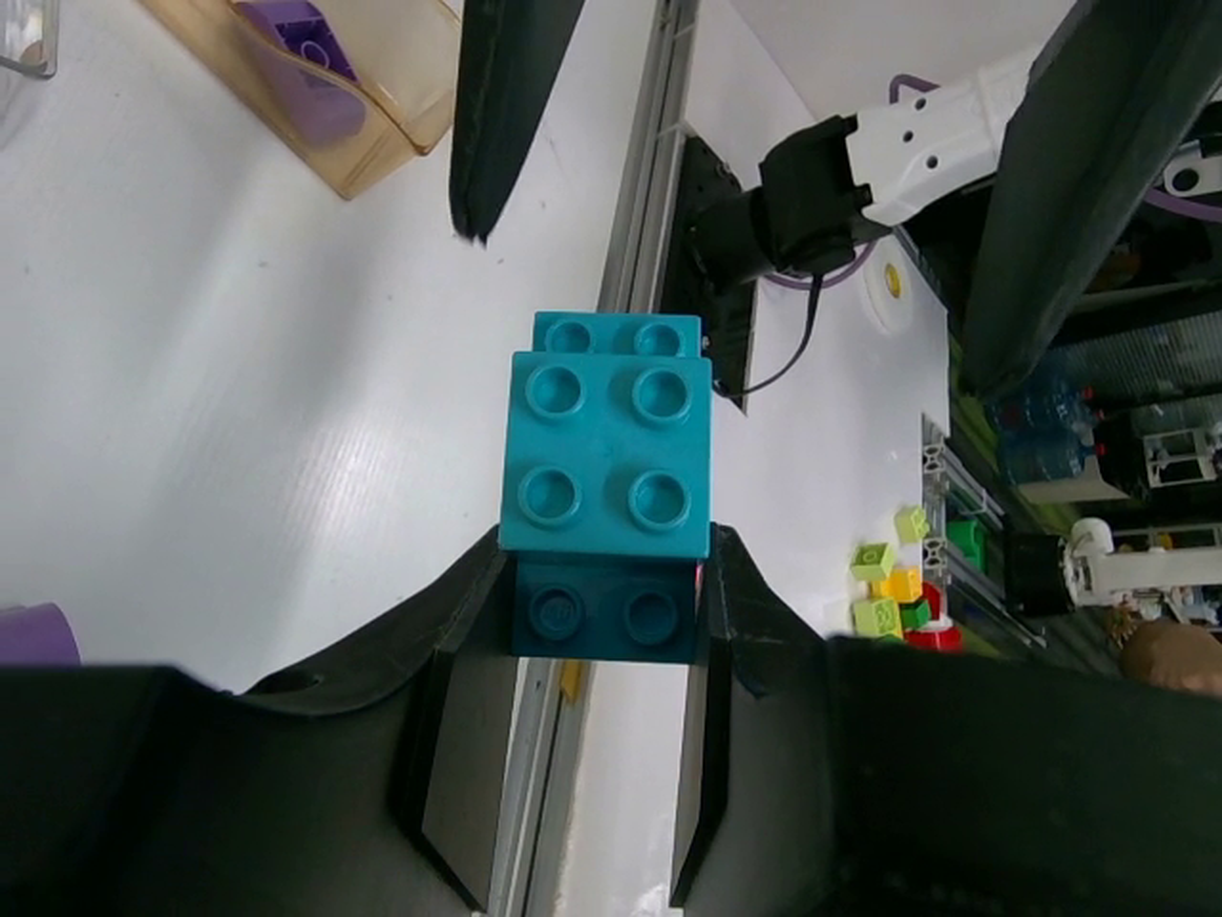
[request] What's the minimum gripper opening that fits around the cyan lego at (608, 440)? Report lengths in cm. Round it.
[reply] 3 cm
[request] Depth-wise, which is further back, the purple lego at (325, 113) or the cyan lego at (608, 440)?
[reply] the purple lego
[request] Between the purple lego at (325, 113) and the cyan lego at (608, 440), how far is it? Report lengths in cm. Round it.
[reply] 29 cm
